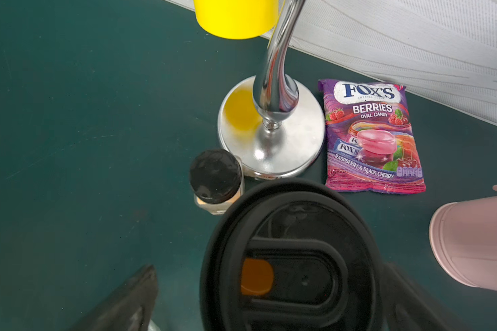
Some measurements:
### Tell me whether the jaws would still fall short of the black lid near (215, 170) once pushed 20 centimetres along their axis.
no

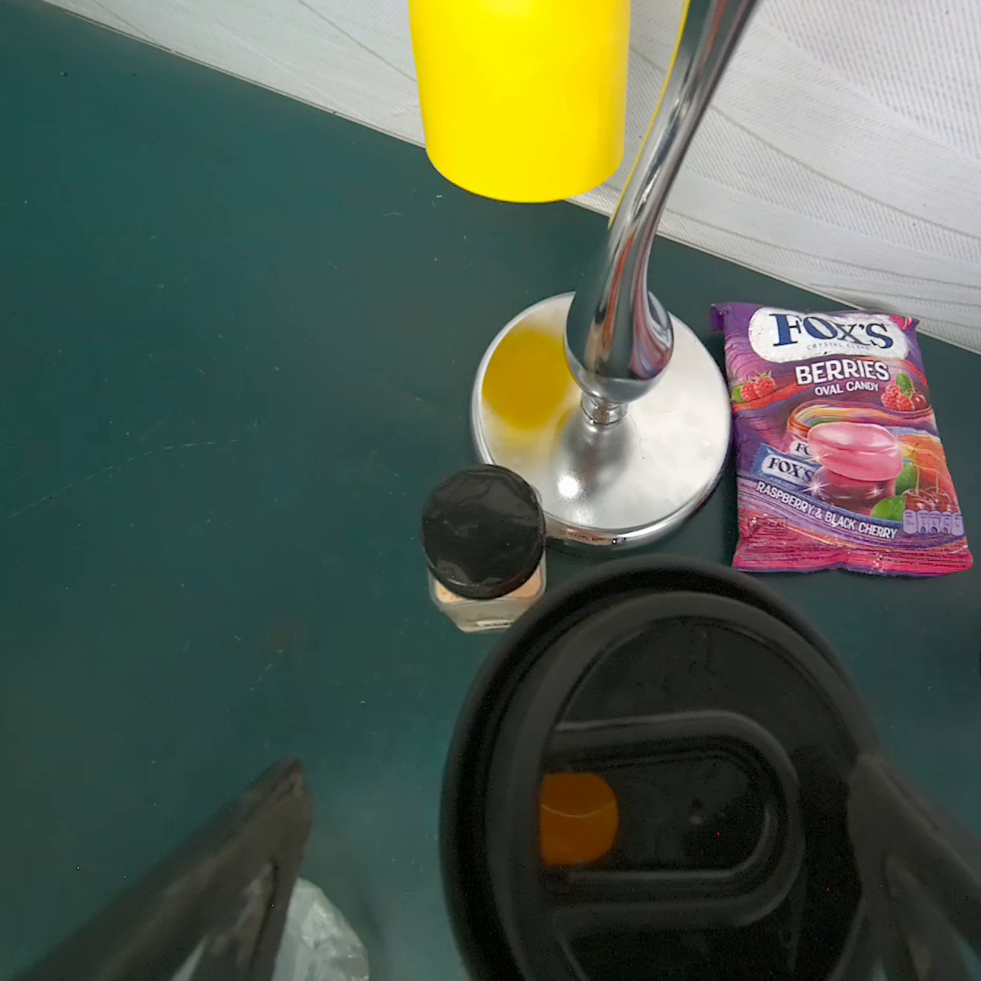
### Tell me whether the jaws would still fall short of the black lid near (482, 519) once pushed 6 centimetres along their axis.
yes

